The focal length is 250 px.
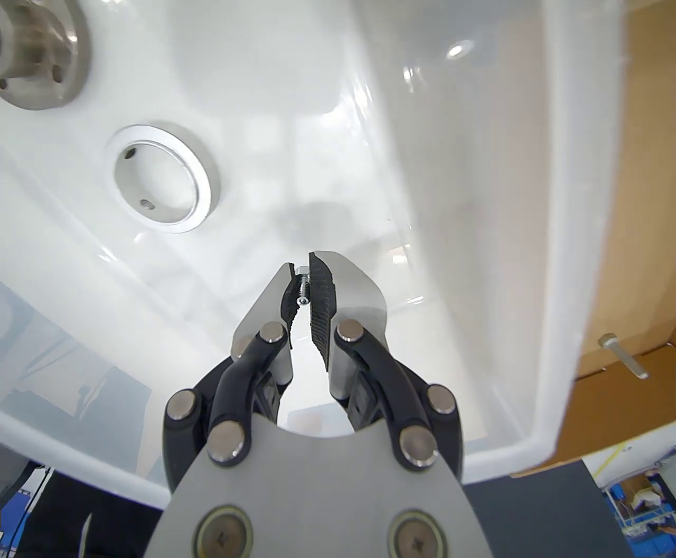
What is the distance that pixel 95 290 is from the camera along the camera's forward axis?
6.70 inches

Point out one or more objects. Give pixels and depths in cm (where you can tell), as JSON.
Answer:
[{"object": "small screw", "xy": [302, 288], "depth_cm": 12.4}, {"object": "ring", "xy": [160, 179]}, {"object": "white bin", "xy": [576, 210]}]

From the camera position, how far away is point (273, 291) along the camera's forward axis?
10.9 centimetres

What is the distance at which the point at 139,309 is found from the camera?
18.0 centimetres

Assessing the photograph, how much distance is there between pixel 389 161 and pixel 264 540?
13.1 cm

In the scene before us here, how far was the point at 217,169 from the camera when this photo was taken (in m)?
0.122

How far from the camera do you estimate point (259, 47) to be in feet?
0.304

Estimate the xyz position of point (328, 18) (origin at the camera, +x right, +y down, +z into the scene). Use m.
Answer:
(0.002, -0.092, 0.087)

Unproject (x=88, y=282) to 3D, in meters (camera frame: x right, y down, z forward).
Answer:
(-0.156, 0.007, 0.166)

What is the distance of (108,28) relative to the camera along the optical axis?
0.289 ft

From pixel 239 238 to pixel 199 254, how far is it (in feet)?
0.094

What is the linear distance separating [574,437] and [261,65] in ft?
1.172

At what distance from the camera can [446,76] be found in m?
0.081

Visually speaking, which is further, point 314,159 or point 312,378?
point 312,378

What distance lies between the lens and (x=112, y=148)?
10.8cm

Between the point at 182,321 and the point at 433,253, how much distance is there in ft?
0.582

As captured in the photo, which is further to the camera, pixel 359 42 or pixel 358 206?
pixel 358 206

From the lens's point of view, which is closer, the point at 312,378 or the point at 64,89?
the point at 64,89
